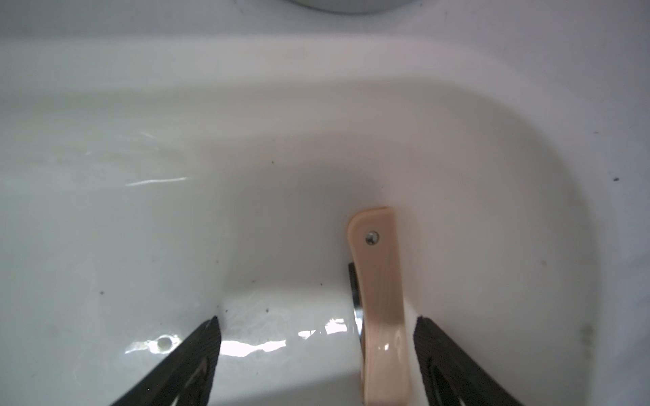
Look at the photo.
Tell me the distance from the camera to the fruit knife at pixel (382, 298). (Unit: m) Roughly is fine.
The fruit knife at pixel (382, 298) sits about 0.10 metres away.
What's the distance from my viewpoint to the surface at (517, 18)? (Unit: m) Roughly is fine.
The camera is 0.10 metres from the surface at (517, 18).
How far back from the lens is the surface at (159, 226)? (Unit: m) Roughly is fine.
It's roughly 0.09 metres from the lens.
